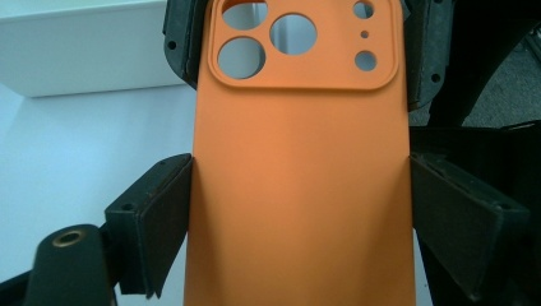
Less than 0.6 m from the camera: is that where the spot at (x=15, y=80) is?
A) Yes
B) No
A)
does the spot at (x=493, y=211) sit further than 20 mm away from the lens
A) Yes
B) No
A)
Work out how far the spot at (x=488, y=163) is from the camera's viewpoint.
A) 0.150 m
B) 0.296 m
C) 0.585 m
B)
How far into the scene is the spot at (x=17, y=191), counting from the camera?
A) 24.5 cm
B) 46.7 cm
A)
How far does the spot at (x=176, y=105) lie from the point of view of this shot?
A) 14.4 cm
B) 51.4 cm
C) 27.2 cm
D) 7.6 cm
C)
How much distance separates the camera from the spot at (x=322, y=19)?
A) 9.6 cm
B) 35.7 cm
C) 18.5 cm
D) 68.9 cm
A)
